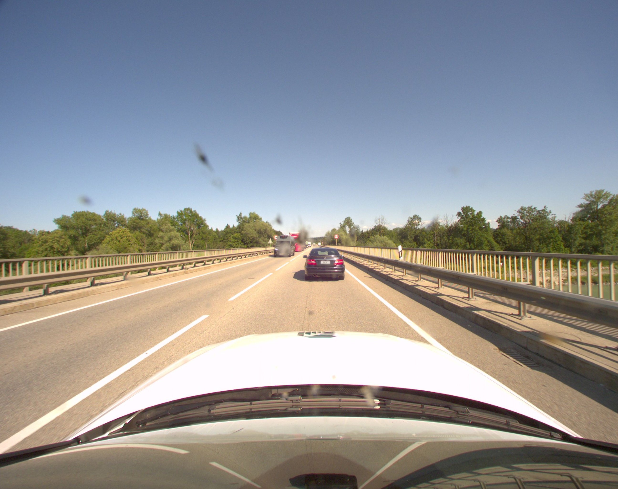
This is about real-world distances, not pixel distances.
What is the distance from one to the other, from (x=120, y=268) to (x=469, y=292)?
11.4m

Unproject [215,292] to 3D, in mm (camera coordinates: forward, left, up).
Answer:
(7543, 3189, -1587)

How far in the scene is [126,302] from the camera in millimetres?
6385

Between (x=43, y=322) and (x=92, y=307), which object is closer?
(x=43, y=322)

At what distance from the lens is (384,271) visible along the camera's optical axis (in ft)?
35.7

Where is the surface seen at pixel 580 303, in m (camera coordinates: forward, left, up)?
(2.90, -3.35, -0.75)

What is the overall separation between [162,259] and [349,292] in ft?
37.6

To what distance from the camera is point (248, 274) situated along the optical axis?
39.7ft

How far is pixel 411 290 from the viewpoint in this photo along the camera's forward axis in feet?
23.7

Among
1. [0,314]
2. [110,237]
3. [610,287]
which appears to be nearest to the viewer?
[610,287]

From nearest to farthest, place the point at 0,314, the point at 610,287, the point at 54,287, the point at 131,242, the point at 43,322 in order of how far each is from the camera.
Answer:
the point at 610,287 → the point at 43,322 → the point at 0,314 → the point at 54,287 → the point at 131,242

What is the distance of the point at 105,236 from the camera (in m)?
75.4

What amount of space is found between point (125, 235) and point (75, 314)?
91223 millimetres

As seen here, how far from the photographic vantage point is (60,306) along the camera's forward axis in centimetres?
598

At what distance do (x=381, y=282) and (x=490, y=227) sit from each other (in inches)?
3491

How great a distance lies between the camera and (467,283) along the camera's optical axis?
498 centimetres

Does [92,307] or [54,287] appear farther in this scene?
[54,287]

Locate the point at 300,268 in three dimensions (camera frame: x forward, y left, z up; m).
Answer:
(14.52, 0.80, -1.59)

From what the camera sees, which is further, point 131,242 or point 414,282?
point 131,242

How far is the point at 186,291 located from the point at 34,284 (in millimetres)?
3474

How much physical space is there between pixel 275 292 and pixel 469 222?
90.2 metres

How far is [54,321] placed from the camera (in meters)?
4.75

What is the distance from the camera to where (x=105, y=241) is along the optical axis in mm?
73009
